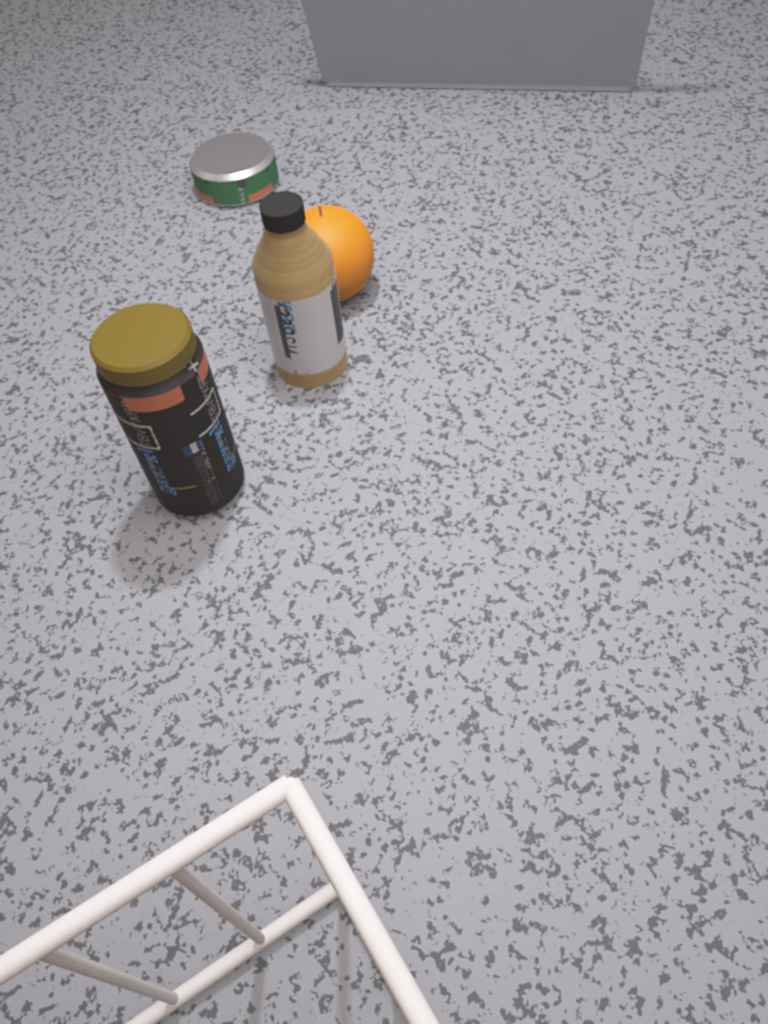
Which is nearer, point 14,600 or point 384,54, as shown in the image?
point 14,600

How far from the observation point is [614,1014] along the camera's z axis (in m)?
0.373

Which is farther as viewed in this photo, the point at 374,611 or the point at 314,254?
the point at 314,254

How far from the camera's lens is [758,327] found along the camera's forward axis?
63.7 centimetres

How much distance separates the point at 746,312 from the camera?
0.648m

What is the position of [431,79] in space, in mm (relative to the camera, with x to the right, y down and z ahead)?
(53, -483, 891)

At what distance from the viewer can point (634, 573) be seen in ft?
1.679

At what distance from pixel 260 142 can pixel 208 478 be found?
433 millimetres

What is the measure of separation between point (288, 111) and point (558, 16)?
30.3cm

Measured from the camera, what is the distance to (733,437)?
57.2cm

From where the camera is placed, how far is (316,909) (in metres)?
0.402

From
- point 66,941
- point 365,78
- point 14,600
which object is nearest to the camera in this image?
point 66,941

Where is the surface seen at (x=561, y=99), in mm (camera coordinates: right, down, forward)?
(193, -449, 869)

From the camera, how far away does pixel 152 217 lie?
79.2 centimetres

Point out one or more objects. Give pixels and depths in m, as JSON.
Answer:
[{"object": "laptop", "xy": [480, 43], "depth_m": 0.834}, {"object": "bottle", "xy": [298, 294], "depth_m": 0.560}]

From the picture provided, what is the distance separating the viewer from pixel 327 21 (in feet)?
2.742

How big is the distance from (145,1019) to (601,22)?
0.895m

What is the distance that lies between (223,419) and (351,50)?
1.852 ft
